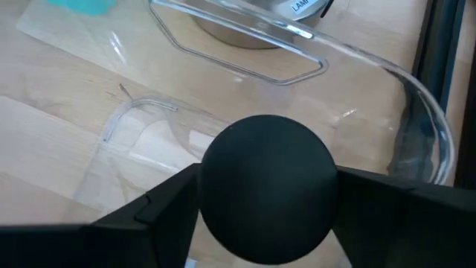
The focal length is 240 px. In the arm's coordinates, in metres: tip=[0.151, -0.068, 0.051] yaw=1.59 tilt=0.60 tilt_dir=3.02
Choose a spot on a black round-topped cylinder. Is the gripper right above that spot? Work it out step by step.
Black round-topped cylinder: at (268, 175)
Where the gripper would land: (260, 173)
Offset right in the image: about -0.004 m
Offset up in the image: about -0.003 m
Image right, in the arm's axes = (cos(yaw), sin(yaw)) = (cos(1.59), sin(1.59)) = (-0.019, 1.000)
Image up, in the arm's axes = (-sin(yaw), cos(yaw)) = (-1.000, -0.019)
Move = offset right * image right + offset up * image up = -0.004 * (-0.019, 1.000) + (-0.003) * (-1.000, -0.019) = (0.003, -0.004) m
Target = tip + move = (0.151, -0.068) + (0.003, -0.004) = (0.154, -0.072) m
Length of the move = sqrt(0.003^2 + (-0.004)^2) = 0.005 m
Lined up (within 0.02 m)? 0.005 < 0.02, so yes
